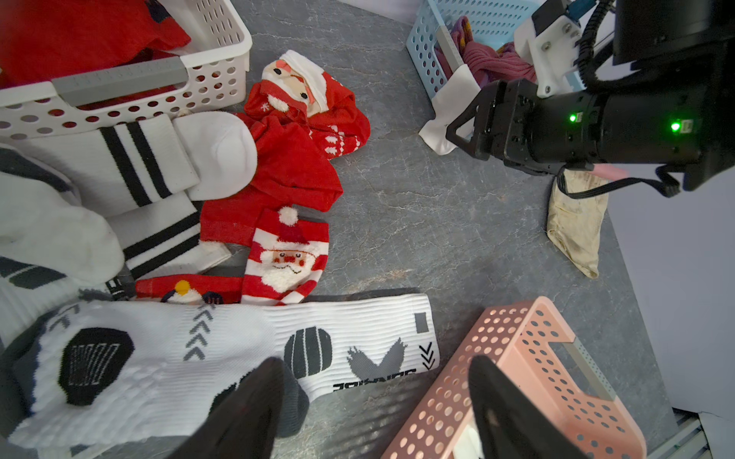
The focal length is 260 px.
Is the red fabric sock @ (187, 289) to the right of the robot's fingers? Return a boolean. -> false
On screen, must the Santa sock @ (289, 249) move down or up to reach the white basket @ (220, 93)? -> up
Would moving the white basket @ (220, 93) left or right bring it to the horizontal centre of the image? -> right
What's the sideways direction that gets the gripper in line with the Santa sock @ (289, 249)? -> left
